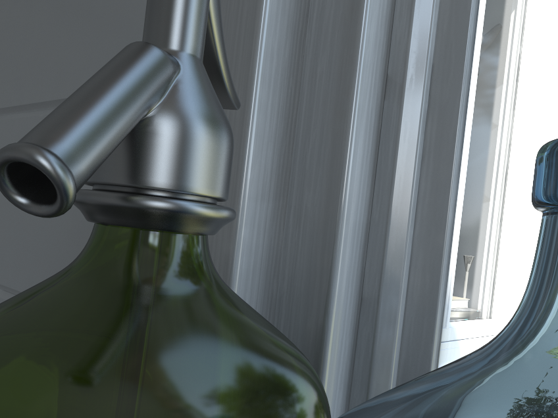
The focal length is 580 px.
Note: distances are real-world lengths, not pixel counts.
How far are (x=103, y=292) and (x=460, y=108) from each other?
317 centimetres

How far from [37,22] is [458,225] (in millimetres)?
381

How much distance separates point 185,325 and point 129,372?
2578 millimetres

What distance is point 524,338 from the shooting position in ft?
17.7

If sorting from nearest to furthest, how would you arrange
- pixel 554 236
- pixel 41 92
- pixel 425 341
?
pixel 425 341, pixel 41 92, pixel 554 236

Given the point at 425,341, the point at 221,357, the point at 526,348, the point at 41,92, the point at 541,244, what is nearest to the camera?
the point at 425,341

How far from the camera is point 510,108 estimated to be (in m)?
0.27

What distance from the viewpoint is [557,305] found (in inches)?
261

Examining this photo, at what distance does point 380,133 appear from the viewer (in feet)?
0.95

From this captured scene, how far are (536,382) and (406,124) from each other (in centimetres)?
688

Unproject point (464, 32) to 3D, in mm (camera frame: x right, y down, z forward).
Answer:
(90, -85, 282)

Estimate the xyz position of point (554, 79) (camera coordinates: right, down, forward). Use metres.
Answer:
(0.12, -0.06, 0.26)

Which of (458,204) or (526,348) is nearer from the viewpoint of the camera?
(458,204)

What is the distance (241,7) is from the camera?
0.94 ft

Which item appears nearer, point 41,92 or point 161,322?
point 41,92

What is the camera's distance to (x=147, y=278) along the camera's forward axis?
236 inches

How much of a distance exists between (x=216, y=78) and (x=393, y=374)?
159mm

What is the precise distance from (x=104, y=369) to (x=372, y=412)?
2059 millimetres

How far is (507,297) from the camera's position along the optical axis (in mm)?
258

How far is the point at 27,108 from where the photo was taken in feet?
1.59

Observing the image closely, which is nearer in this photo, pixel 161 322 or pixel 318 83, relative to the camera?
pixel 318 83

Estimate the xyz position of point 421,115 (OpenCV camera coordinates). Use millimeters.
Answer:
(69, -45, 281)

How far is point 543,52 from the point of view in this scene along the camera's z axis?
26 cm
